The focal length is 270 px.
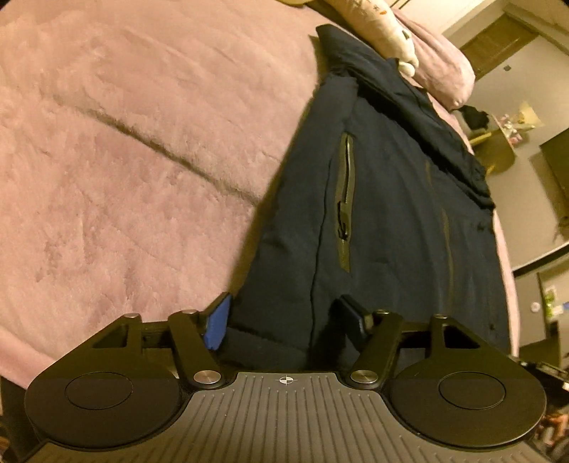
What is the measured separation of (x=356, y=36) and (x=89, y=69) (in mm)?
771

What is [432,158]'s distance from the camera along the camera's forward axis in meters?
0.41

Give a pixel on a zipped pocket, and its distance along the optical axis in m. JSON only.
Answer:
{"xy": [343, 199], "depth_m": 0.218}

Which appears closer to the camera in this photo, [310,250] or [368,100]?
[310,250]

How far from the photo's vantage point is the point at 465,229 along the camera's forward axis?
14.32 inches

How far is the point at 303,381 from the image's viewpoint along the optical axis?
6.0 centimetres

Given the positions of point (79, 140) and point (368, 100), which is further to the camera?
point (368, 100)

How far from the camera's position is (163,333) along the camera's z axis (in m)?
0.08

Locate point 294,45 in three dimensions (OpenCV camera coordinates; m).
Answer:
(0.015, -0.312, 0.359)

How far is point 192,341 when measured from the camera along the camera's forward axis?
0.251ft

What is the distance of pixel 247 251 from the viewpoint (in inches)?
7.00

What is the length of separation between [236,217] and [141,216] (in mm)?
65

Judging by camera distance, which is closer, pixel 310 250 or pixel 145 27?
pixel 310 250

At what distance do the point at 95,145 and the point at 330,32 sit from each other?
1.493ft

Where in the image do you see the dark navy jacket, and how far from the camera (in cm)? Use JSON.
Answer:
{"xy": [391, 214], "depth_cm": 25.4}

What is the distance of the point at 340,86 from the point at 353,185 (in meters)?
0.16

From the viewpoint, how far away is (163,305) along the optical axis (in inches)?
5.41

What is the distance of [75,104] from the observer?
5.29 inches

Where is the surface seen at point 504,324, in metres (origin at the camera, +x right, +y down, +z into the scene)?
(0.435, 0.177, 0.370)
